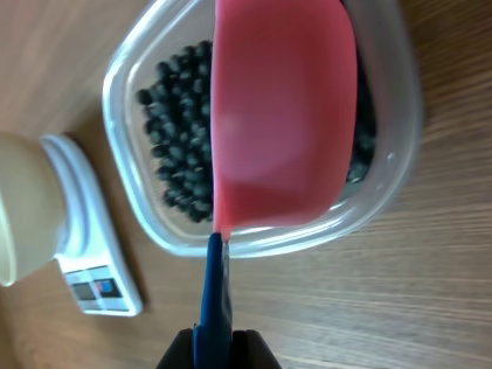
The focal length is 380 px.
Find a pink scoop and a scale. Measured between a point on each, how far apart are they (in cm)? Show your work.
Pink scoop: at (284, 53), depth: about 10.8 cm
Scale: at (89, 256), depth: about 42.2 cm
Difference across the image: about 19.2 cm
Depth difference = 42.2 - 10.8 = 31.4 cm
Straight-line distance = sqrt(difference across the image^2 + depth difference^2) = sqrt(19.2^2 + 31.4^2) = 36.8 cm
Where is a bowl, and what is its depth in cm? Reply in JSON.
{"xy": [174, 25], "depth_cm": 17.7}
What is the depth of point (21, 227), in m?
0.342
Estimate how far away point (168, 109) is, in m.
0.206
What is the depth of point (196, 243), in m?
0.199
